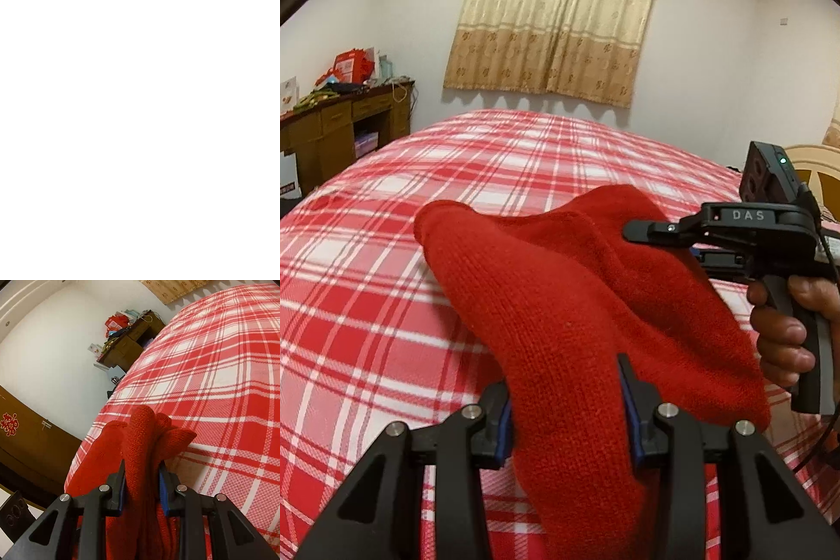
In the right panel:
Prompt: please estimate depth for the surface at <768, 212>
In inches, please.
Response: 4.4 inches

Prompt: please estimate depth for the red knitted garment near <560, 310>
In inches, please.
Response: 4.1 inches

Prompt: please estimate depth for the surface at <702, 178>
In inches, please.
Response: 29.7 inches

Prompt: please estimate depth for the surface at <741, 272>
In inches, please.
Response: 7.3 inches

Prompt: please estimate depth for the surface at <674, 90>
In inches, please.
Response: 63.4 inches

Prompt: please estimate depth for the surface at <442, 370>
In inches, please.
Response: 6.3 inches

